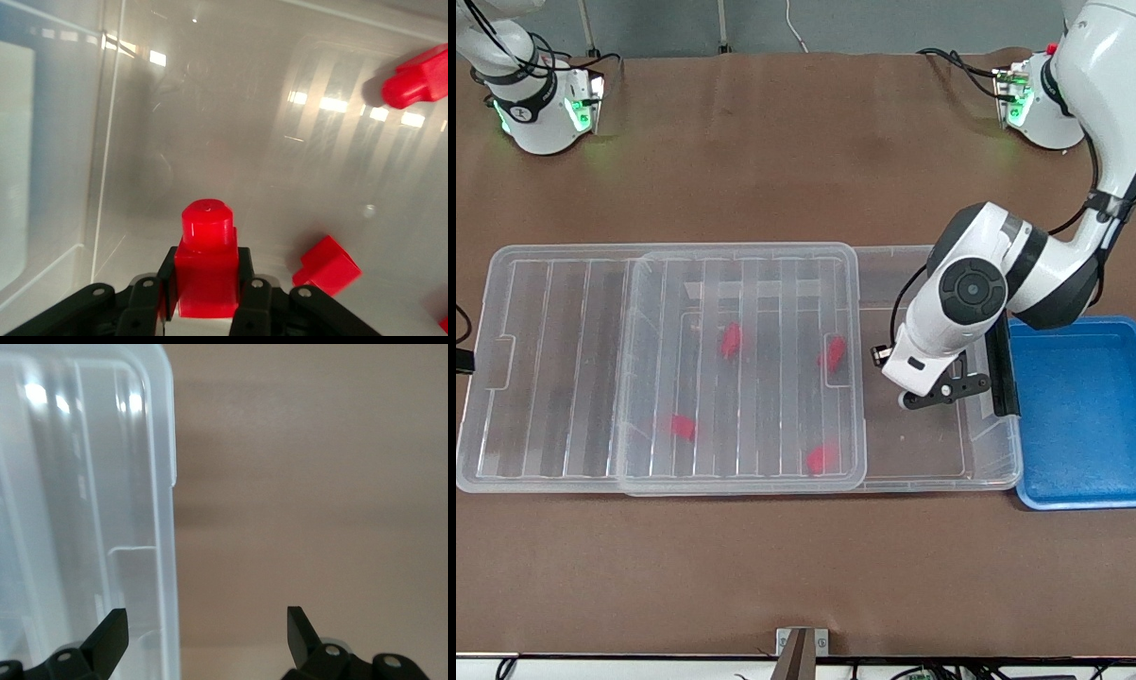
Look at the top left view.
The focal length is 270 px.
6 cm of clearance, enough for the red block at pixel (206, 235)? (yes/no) Yes.
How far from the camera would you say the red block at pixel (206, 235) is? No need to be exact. ~13 cm.
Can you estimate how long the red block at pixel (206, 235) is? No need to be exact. ~6 cm.
